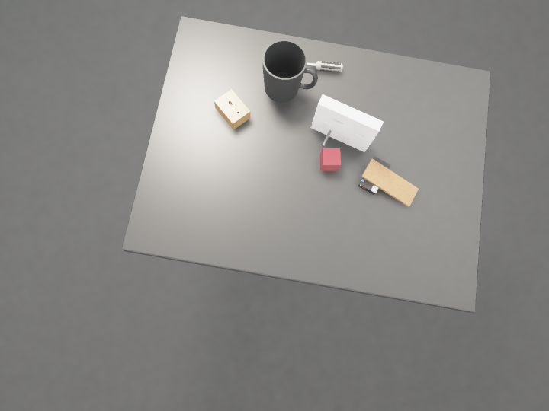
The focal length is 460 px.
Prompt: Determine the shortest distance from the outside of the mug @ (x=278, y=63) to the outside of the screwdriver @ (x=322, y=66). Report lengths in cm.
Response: Roughly 2.7 cm.

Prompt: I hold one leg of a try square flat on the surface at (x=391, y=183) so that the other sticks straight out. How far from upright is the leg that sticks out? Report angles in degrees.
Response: Roughly 10 deg.

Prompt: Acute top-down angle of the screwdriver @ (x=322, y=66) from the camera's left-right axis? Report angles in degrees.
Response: Roughly 5 deg.

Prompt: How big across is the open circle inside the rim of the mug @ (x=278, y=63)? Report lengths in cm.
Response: Roughly 8.0 cm.

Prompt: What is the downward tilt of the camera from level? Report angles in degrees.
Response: Roughly 76 deg.

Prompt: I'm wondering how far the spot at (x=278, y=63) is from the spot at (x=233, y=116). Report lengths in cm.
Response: Roughly 15.2 cm.

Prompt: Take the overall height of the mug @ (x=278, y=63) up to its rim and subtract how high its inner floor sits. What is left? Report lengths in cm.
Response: Roughly 10.6 cm.

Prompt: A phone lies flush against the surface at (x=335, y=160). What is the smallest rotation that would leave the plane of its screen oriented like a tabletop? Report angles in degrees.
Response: Roughly 2 deg.

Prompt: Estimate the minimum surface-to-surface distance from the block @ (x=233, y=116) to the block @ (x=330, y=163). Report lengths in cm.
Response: Roughly 16.6 cm.

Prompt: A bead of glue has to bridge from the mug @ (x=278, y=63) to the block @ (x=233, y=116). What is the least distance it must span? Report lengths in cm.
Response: Roughly 5.8 cm.

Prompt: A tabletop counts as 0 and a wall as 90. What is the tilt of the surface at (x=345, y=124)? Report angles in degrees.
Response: Roughly 90 deg.

